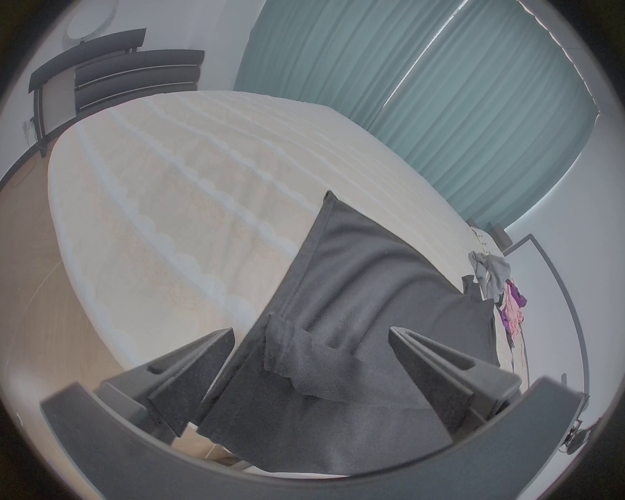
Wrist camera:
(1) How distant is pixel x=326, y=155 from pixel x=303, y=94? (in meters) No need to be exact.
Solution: 1.60
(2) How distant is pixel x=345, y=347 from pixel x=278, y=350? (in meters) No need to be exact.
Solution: 0.06
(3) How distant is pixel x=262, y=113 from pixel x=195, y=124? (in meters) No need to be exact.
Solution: 0.21
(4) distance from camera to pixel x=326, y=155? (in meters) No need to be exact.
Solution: 0.35
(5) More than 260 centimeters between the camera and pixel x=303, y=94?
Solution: no
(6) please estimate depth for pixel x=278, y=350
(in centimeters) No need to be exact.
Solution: 11
